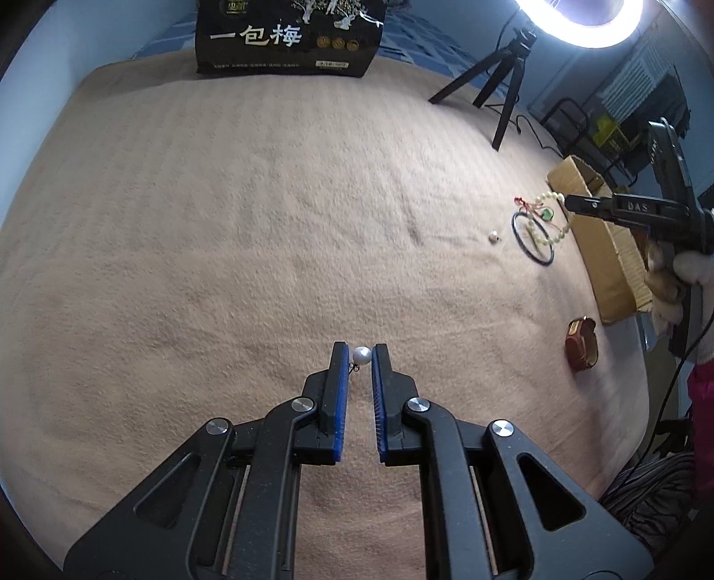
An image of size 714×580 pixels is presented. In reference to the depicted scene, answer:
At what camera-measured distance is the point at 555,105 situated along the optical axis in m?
1.23

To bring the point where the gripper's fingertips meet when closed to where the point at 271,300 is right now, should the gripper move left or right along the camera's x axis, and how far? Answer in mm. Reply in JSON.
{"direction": "left", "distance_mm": 52}

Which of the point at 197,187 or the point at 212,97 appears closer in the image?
the point at 197,187

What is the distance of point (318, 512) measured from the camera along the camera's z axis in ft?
0.39

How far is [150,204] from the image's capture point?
0.520 feet

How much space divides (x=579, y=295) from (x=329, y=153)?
334 millimetres

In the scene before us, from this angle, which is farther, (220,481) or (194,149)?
(194,149)

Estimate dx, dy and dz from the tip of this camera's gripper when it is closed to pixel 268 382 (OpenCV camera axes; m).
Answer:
(-0.050, 0.022, 0.012)

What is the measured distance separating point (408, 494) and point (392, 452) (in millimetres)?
116

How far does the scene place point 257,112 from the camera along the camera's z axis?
0.741ft

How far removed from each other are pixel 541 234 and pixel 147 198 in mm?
407

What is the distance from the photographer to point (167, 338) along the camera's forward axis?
13.3 centimetres

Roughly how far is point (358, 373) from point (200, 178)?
18.6 centimetres

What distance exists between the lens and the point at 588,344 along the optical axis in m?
0.23

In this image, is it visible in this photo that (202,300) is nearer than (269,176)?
Yes

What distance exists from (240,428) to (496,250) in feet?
0.82

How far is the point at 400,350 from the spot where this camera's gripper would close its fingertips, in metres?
0.05

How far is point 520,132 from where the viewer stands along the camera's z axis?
0.41 m

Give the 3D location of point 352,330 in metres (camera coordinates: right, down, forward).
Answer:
(-0.003, 0.031, 0.169)

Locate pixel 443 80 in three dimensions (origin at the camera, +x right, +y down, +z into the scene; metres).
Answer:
(0.161, -0.377, 0.396)

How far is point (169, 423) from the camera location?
0.374 feet

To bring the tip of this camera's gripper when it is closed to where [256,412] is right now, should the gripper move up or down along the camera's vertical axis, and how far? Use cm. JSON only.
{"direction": "down", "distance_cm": 3.8}

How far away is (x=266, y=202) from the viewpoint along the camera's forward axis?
0.616 ft

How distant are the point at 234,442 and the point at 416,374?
130 mm

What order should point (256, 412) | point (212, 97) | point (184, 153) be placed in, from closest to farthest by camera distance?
1. point (256, 412)
2. point (184, 153)
3. point (212, 97)

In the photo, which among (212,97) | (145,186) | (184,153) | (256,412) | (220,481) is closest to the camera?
(220,481)

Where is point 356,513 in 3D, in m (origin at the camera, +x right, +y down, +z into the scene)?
(-0.001, 0.141, 0.123)
